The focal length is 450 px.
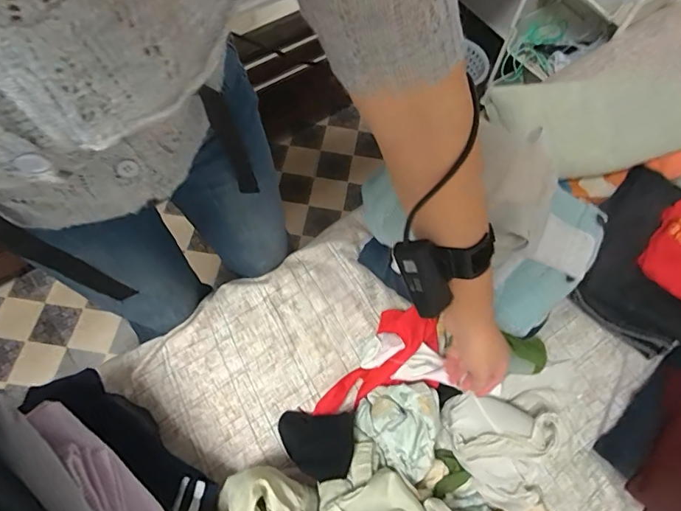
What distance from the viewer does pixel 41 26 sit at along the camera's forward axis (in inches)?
6.93

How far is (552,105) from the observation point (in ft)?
2.594

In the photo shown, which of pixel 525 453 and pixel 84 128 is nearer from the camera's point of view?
pixel 84 128

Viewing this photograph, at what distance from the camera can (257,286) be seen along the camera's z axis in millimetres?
731

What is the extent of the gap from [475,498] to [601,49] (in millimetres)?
964

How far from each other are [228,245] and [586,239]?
1.661 feet

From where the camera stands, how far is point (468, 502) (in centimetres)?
55.4

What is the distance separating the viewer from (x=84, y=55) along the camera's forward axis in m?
0.193

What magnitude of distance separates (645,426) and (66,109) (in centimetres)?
75.0

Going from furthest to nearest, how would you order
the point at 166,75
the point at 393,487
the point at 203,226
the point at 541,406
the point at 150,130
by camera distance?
1. the point at 203,226
2. the point at 541,406
3. the point at 393,487
4. the point at 150,130
5. the point at 166,75

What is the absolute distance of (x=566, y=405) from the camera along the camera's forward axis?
24.81 inches

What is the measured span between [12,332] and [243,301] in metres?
0.798

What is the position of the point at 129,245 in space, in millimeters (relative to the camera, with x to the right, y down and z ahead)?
(-260, -12, 577)

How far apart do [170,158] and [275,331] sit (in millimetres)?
369

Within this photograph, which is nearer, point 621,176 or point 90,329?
point 621,176

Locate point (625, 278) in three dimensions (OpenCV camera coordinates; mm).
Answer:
(445, 36, 671)

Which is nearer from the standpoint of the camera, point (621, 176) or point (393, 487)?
point (393, 487)

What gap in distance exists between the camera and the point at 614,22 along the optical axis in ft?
3.163

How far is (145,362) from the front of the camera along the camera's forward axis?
2.228 ft

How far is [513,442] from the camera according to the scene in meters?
0.561

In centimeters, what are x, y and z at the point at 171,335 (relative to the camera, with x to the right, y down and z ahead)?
(-25.2, 12.1, 69.4)

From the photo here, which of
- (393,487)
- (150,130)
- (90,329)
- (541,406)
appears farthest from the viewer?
(90,329)

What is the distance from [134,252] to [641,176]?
76.9cm
